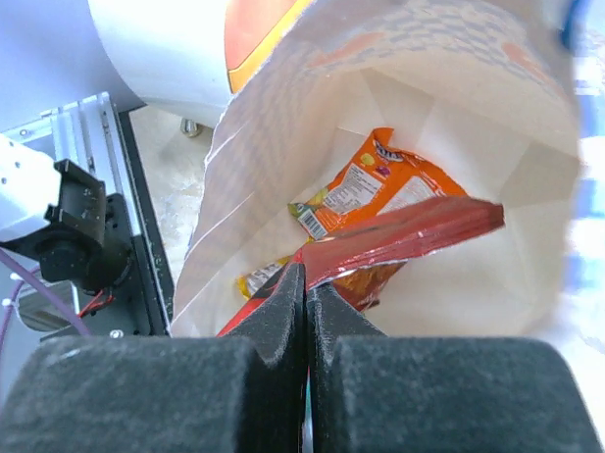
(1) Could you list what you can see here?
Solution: There are dark gripper jaws, a thin reddish item, a pale open container, a shiny printed wrapper, a rounded white object and some metal and black hardware on the left.
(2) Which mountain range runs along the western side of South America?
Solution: The Andes run along the western side of South America.
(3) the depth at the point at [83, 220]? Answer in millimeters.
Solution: 338 mm
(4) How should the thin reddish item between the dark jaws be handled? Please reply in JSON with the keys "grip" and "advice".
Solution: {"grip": "gentle but secure", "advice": "Hold it by its edge and move slowly so it doesn't slip or tear."}
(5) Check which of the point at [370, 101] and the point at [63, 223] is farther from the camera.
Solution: the point at [370, 101]
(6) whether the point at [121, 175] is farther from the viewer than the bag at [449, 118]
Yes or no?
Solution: yes
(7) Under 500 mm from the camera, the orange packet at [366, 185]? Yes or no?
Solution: yes
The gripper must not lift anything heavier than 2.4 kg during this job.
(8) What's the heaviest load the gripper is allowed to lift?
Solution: 2.4 kg
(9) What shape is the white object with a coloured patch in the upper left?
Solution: Rounded, like a cylinder
